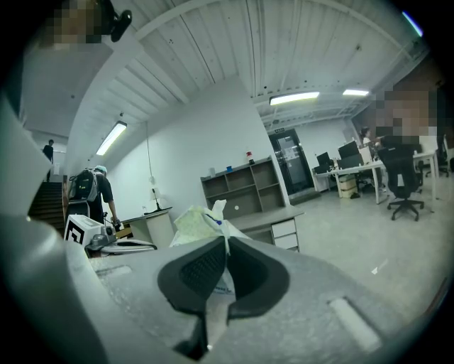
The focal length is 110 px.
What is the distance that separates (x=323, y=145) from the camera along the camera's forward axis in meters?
3.182

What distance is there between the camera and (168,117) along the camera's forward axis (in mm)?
1621

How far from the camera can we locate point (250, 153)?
1215mm

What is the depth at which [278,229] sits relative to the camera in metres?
0.834

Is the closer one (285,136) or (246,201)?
(246,201)

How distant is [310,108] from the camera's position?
235.9 cm

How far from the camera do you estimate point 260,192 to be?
50.03 inches

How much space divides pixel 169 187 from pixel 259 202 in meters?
1.333

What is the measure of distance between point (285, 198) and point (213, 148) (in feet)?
3.670

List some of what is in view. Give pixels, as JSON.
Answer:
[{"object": "person", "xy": [106, 187]}, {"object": "pack", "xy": [193, 223]}]

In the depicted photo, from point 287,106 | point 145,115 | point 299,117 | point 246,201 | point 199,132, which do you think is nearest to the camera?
point 246,201

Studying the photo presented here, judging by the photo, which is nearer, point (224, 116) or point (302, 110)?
point (224, 116)

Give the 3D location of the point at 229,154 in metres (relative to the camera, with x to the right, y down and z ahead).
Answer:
(0.026, -0.359, 1.364)

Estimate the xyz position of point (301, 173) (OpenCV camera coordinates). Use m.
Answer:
(2.728, -0.338, 3.503)

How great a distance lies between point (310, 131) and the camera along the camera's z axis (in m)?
3.334

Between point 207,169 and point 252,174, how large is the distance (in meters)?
0.605

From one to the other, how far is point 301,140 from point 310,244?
3744mm

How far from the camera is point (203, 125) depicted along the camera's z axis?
4.790 feet
